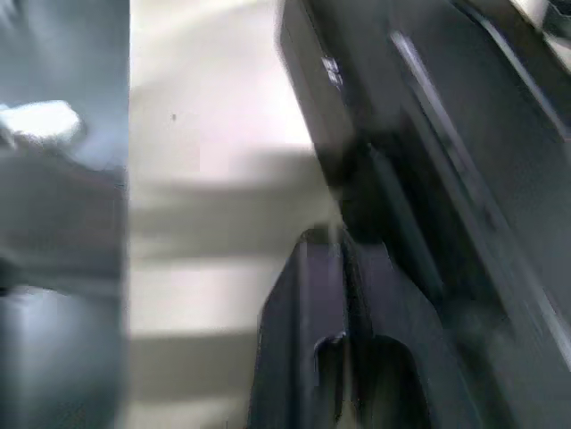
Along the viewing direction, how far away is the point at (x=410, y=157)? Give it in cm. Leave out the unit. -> 8.5
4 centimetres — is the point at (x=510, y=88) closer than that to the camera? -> No
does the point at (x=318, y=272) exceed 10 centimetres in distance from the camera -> No
